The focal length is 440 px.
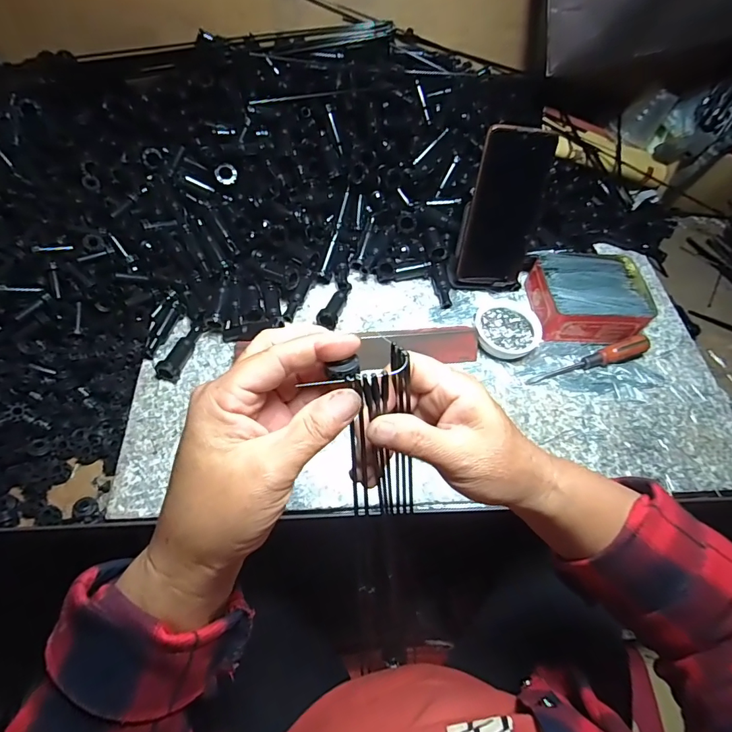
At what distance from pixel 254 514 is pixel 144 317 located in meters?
0.37

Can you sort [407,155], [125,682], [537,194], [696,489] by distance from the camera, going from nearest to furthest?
[125,682], [696,489], [537,194], [407,155]

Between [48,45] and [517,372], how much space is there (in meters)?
0.75

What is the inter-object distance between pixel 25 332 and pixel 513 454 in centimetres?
47.0

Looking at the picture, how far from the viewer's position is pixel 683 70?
2.008 feet

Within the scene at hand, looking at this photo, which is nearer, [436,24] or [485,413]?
[485,413]

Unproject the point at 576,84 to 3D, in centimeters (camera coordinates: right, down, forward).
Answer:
(28.6, -38.3, 60.0)

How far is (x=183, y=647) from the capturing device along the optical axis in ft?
0.68

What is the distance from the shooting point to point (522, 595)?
62.4 cm

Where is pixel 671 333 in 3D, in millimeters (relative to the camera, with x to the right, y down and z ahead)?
(379, -41, 550)

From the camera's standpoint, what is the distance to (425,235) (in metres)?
0.56

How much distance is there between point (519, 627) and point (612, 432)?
1.092 feet

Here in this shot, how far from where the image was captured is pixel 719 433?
474 mm

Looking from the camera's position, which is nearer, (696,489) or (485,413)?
(485,413)

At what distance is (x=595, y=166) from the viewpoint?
0.63 metres

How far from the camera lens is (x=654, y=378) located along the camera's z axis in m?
0.51

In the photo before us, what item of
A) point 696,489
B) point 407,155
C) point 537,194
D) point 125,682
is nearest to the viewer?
point 125,682

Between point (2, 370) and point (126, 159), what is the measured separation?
11.22 inches

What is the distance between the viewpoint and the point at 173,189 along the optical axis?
50.6cm

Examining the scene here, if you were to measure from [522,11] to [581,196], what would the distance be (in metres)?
0.26

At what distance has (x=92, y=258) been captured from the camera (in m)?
0.49

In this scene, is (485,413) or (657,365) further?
(657,365)

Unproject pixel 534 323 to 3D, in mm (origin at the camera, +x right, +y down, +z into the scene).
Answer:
(193, -49, 508)
